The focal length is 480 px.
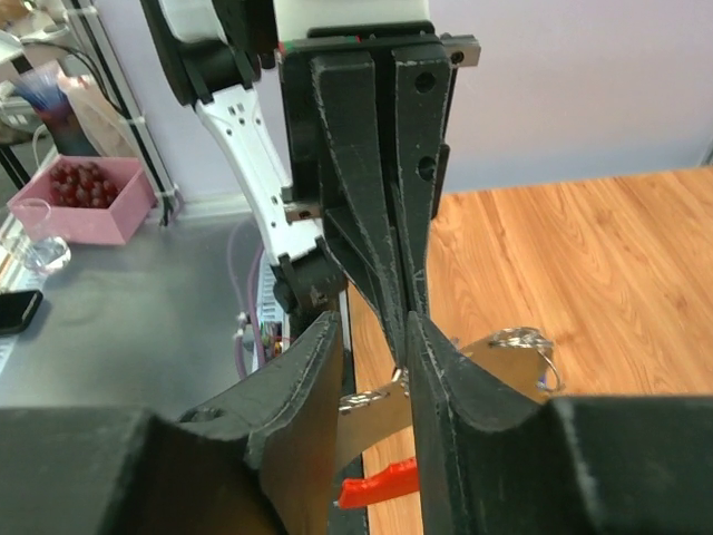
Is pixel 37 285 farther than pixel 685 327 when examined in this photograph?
Yes

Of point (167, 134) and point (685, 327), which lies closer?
point (685, 327)

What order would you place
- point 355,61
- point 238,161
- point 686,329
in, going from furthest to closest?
1. point 686,329
2. point 238,161
3. point 355,61

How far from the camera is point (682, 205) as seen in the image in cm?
77.5

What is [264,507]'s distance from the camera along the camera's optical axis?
0.062 metres

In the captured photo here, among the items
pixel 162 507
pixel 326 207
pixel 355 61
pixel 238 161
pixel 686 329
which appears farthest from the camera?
pixel 686 329

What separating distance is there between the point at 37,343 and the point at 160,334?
0.571ft

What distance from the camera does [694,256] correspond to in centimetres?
69.9

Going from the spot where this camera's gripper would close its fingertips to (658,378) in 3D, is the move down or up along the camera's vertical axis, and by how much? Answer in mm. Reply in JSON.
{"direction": "down", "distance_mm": 120}

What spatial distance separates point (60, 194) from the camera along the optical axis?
817 millimetres

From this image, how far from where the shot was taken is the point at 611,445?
3.2 cm

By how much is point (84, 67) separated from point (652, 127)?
0.927 m

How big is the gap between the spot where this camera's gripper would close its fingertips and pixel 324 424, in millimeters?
50

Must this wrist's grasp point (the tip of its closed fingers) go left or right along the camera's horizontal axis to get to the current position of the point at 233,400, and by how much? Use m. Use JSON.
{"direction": "left", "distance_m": 0.021}

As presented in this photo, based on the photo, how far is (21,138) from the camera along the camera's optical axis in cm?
142.4

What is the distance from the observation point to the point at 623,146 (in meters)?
0.854

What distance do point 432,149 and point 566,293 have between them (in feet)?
1.854

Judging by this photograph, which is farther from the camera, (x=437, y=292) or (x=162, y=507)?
(x=437, y=292)

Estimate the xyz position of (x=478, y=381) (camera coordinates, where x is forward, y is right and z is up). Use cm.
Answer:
(8.7, 2.3, -2.1)

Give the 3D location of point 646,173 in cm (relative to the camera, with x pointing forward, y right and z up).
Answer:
(83.9, 52.8, 17.1)

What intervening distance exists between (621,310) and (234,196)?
2.128 ft

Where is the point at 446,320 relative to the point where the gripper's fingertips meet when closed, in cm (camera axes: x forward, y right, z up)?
(50.8, 12.4, -5.6)

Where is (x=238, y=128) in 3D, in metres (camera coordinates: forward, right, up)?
(0.516, -0.125, 0.149)

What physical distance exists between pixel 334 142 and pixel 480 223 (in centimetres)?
64.1

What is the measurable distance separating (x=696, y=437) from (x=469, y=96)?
2.652 feet

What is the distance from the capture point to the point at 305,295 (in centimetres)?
55.1

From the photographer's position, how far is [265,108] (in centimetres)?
75.5
